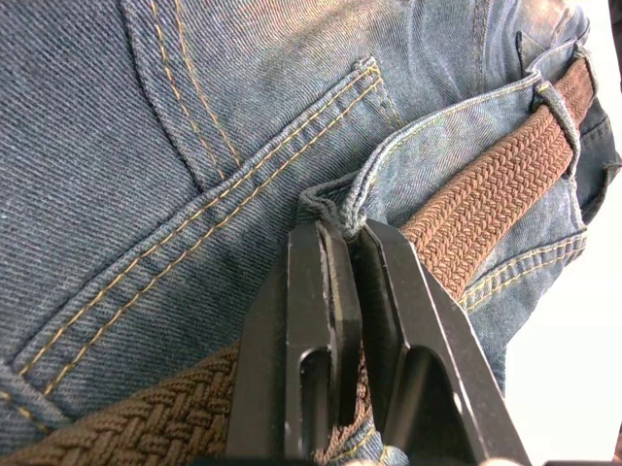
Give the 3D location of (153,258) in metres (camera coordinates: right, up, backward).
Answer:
(-0.035, -0.006, -0.084)

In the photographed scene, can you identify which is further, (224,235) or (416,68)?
(416,68)

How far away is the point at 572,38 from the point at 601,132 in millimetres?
64

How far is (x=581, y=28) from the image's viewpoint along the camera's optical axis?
25.0cm

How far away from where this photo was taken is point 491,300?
145mm

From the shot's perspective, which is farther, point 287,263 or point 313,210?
point 313,210

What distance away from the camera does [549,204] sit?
6.28 inches

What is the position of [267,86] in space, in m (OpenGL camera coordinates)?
(-0.012, 0.042, -0.109)

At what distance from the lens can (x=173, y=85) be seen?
0.091 metres

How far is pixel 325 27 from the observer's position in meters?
0.121

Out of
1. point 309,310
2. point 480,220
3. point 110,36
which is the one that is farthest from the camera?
point 480,220

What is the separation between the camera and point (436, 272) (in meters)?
0.106

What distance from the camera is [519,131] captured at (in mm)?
149

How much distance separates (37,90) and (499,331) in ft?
0.530

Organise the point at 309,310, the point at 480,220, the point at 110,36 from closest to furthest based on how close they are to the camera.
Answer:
1. the point at 309,310
2. the point at 110,36
3. the point at 480,220

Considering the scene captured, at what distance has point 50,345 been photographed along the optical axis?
72mm

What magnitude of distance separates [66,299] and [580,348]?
0.270m

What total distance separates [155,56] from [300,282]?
2.54 inches

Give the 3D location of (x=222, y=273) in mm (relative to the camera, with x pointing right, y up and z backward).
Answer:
(-22, -10, -93)

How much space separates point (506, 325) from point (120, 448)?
139 millimetres

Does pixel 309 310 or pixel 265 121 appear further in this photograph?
pixel 265 121

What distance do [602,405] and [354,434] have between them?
0.249m

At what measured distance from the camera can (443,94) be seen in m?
0.156
